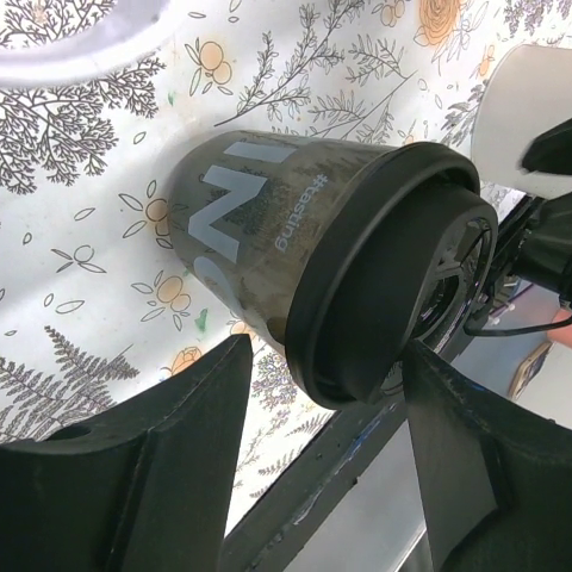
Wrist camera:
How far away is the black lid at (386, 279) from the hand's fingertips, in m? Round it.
Approximately 0.04 metres.

